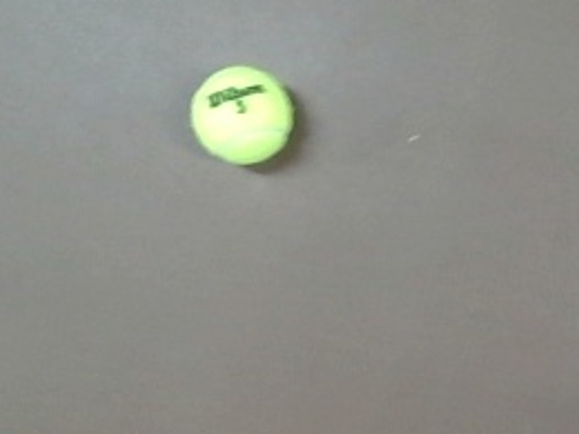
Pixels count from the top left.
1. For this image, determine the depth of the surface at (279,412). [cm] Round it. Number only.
66
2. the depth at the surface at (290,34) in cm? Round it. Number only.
66
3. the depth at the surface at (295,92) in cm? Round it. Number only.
66
